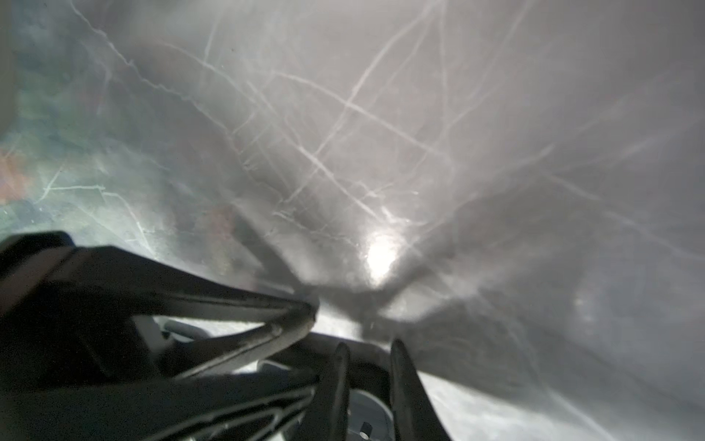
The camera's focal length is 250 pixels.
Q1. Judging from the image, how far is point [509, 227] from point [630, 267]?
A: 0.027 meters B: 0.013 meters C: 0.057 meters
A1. A: 0.027 meters

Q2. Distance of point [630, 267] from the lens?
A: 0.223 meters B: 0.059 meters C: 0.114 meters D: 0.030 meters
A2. B: 0.059 meters

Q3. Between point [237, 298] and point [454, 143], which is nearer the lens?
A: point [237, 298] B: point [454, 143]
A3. B: point [454, 143]

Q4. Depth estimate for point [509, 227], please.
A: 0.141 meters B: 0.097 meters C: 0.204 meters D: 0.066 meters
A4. D: 0.066 meters

